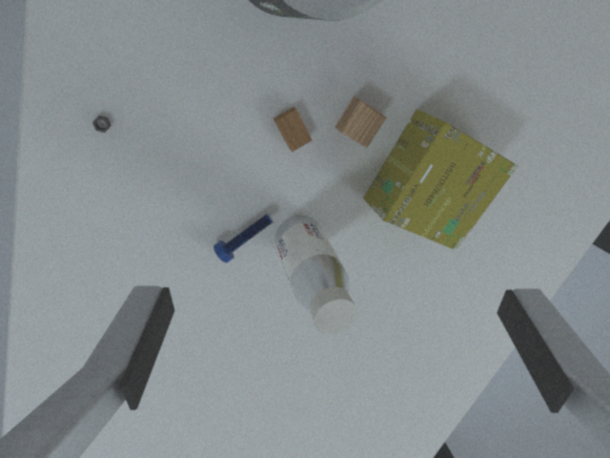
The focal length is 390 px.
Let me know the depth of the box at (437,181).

30.1 centimetres

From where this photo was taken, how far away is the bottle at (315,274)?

26.8 centimetres

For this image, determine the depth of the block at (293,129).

28.9 centimetres

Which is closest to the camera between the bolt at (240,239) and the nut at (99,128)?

the nut

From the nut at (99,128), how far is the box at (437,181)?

24.9 centimetres

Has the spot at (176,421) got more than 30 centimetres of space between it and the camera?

yes

